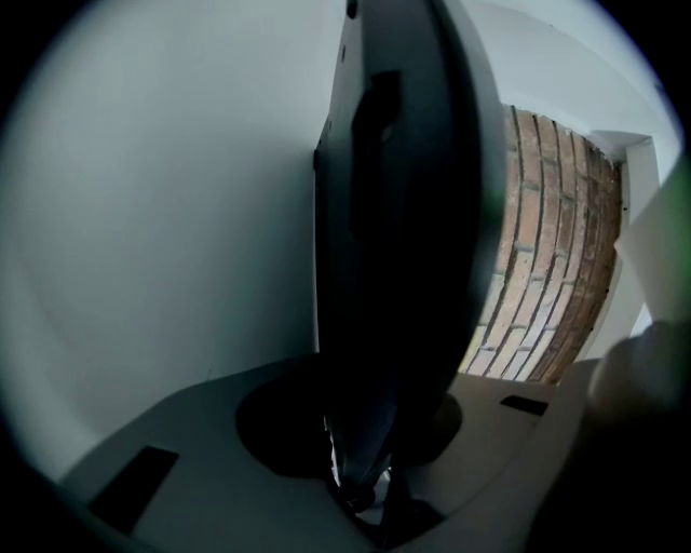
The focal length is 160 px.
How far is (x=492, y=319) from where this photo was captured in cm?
33.0

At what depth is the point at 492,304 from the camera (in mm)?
321

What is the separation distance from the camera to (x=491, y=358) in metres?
0.357
